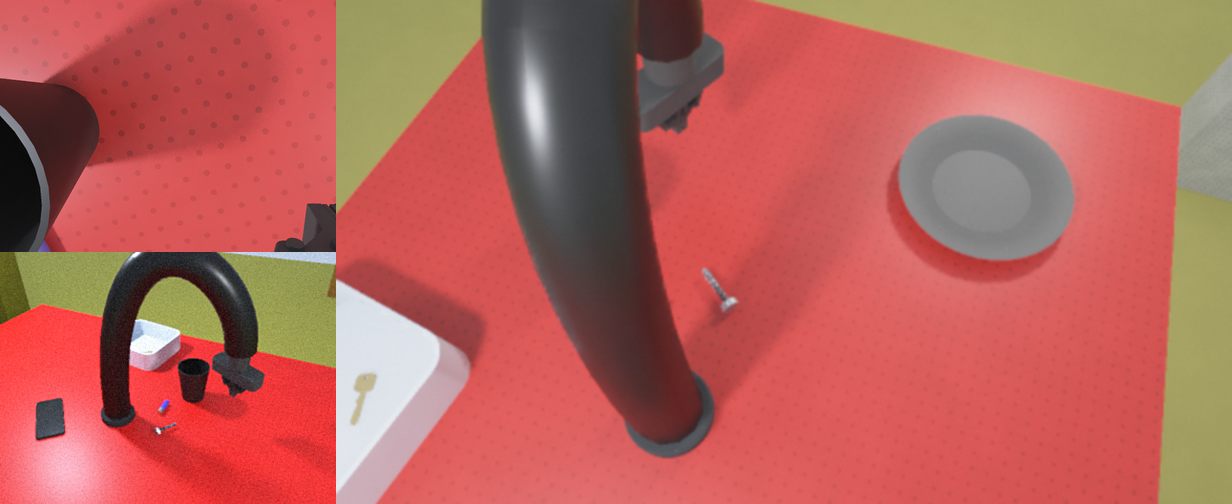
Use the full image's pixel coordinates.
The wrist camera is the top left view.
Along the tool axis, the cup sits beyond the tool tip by 0.013 m.
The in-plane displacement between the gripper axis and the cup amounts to 0.101 m to the left and 0.023 m up.
